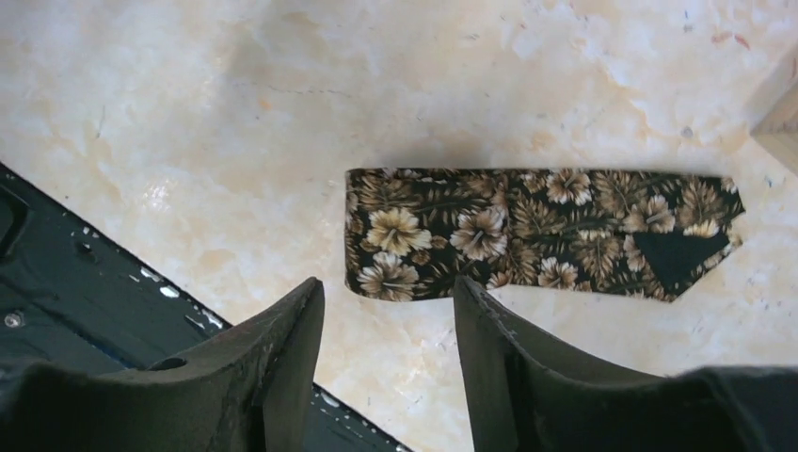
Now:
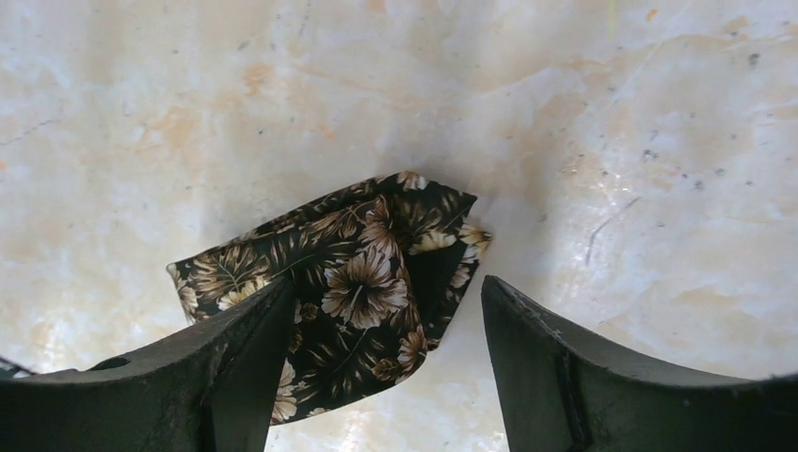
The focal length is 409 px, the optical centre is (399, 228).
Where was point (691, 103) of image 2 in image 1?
[781, 262]
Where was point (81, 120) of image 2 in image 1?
[373, 104]
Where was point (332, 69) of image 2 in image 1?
[596, 159]
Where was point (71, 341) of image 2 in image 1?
[247, 275]
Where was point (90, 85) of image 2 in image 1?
[398, 83]
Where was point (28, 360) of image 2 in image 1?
[185, 278]
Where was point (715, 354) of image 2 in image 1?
hidden
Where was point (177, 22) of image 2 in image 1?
[499, 76]
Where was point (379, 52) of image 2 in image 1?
[630, 163]
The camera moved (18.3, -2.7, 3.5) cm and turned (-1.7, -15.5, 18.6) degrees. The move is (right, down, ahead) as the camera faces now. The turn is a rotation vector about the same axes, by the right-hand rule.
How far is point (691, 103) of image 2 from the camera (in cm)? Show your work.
In image 1: (781, 262)
Lens distortion: small
Without the rotation = (781, 262) rotated by (1.7, 15.5, -18.6) degrees = (1051, 65)
Parallax in x = 1051 − 691 = 360 px
Pixels from centre = 1051 − 399 = 652 px
Depth = (focal length × move right − pixels from centre × move ahead) ÷ parallax = (409 × 18.3 − 652 × 3.5) ÷ 360 = (7484.7 − 2282) ÷ 360 = 5202.7 ÷ 360 = 14.5 cm
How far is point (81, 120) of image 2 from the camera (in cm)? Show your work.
In image 1: (373, 104)
Lens distortion: small
Without the rotation = (373, 104) rotated by (1.7, 15.5, -18.6) degrees = (442, 87)
Parallax in x = 442 − 81 = 361 px
Pixels from centre = 442 − 399 = 43 px
Depth = (focal length × move right − pixels from centre × move ahead) ÷ parallax = (409 × 18.3 − 43 × 3.5) ÷ 361 = (7484.7 − 150.5) ÷ 361 = 7334.2 ÷ 361 = 20.3 cm
